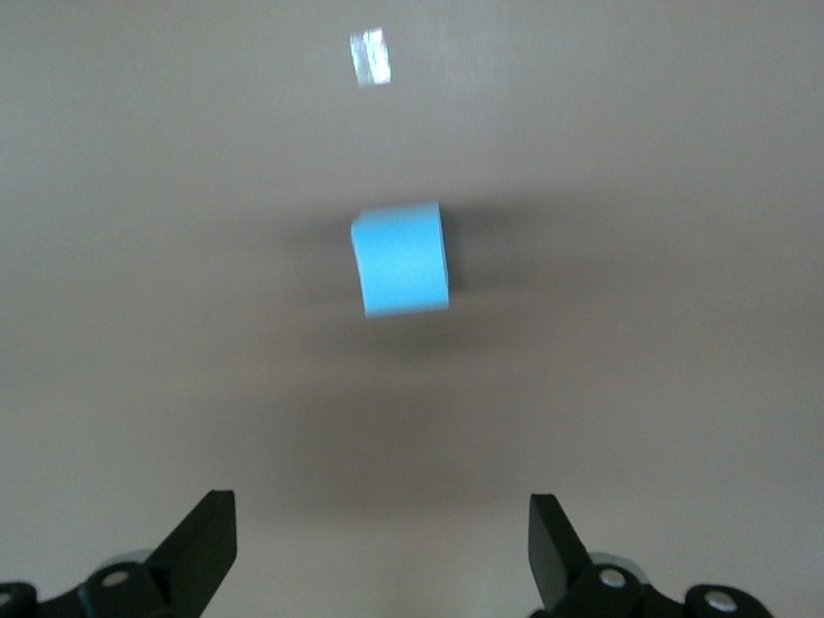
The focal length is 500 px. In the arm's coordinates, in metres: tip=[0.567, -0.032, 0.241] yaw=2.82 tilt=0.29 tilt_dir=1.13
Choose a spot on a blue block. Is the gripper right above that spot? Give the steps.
Blue block: at (399, 241)
Spot straight below the gripper: (410, 304)
Gap right in the picture: about -0.006 m
Gap up in the picture: about 0.043 m
Picture right, in the arm's axes = (cos(yaw), sin(yaw)) = (cos(2.82), sin(2.82)) = (-0.949, 0.316)
Picture up, in the arm's axes = (-sin(yaw), cos(yaw)) = (-0.316, -0.949)
Move = gap right * picture right + gap up * picture up = -0.006 * (-0.949, 0.316) + 0.043 * (-0.316, -0.949) = (-0.008, -0.043) m
Target = tip + move = (0.567, -0.032) + (-0.008, -0.043) = (0.559, -0.075) m
Length of the move = sqrt((-0.008)^2 + (-0.043)^2) = 0.044 m
Lined up (within 0.02 m)? 0.044 >= 0.02, so no
